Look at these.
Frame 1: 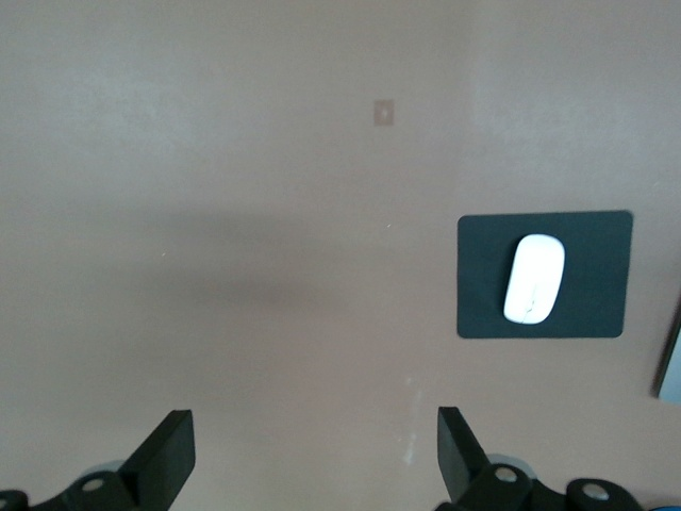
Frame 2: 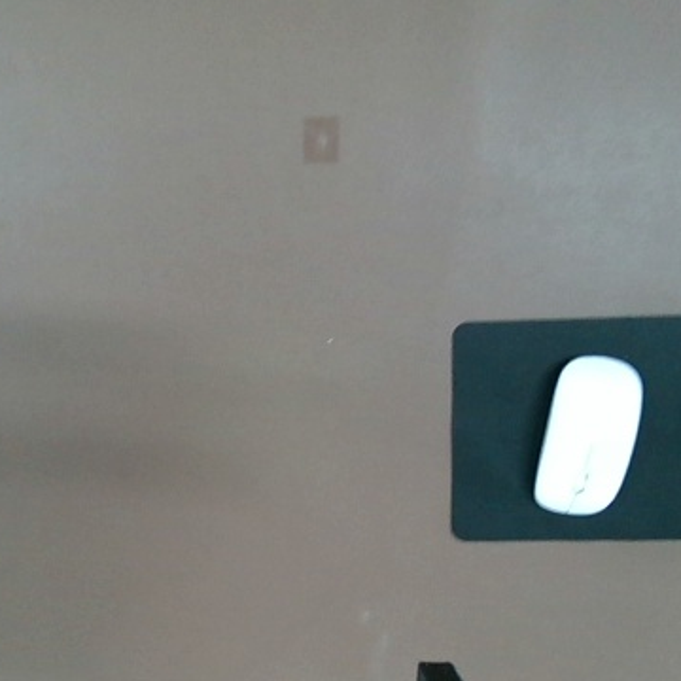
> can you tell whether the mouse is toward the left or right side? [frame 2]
Right
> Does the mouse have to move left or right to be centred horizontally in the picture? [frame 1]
Left
